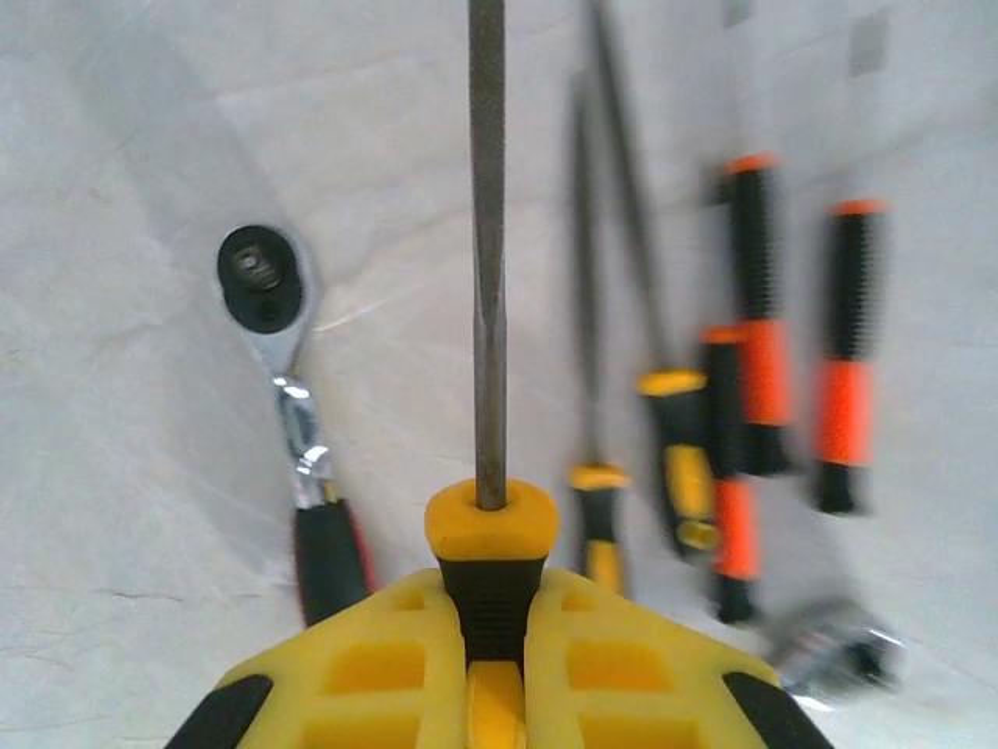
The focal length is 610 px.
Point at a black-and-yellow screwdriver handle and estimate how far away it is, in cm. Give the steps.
Pixel: (674, 394)
Edge pixels: (670, 370), (685, 558)
Apparent size = √((685 - 670)² + (558 - 370)²) = 189 px
Physical size ≈ 5.9 cm
Distance = focal length × physical size / apparent size = 610 × 5.9 / 189 = 19.0 cm
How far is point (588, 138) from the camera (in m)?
0.176
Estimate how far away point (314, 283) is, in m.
0.177
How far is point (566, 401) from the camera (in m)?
0.190
